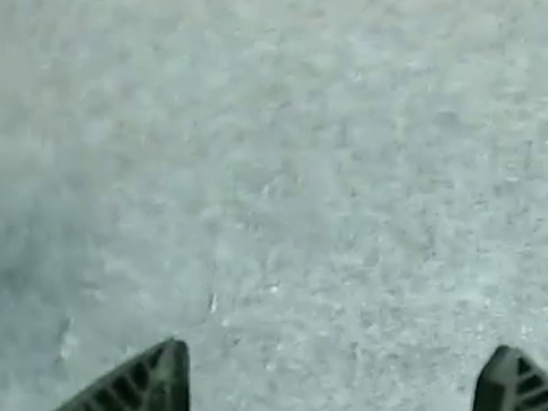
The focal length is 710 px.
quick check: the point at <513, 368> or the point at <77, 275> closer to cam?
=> The point at <513, 368>
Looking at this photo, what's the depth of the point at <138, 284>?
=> Approximately 13.3 inches
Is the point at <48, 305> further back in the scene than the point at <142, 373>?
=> Yep
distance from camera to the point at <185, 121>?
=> Approximately 14.9 inches
